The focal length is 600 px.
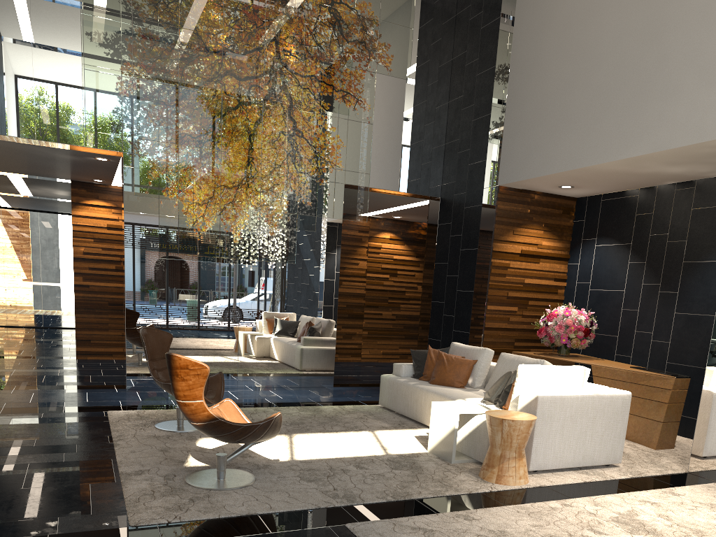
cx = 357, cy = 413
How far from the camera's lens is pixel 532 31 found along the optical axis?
274 inches

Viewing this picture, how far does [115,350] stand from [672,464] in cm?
851

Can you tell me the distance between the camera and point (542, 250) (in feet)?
26.6

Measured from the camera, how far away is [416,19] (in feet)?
26.7

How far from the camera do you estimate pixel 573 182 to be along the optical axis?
715 centimetres

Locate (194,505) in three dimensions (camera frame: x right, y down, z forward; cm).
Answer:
(-102, 58, 378)

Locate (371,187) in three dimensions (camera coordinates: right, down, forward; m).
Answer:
(0.19, -3.14, 8.36)

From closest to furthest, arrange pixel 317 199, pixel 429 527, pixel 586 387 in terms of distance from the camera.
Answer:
pixel 429 527 < pixel 586 387 < pixel 317 199

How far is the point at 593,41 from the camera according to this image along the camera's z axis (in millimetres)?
6145

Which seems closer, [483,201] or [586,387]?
[586,387]

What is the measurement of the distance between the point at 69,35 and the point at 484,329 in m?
5.86

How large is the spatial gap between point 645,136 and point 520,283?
2620 millimetres

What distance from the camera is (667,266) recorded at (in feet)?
22.6

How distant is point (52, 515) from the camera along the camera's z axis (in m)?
3.50

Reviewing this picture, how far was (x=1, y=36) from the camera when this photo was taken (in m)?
6.35

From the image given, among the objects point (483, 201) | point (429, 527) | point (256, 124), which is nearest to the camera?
point (429, 527)

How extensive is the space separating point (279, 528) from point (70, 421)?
3258mm

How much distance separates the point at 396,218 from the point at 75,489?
29.9ft

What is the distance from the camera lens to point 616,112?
19.4ft

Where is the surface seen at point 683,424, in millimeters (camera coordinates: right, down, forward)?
(3655, 128, 6770)

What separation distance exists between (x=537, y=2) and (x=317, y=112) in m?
2.79

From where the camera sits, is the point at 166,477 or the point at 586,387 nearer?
the point at 166,477
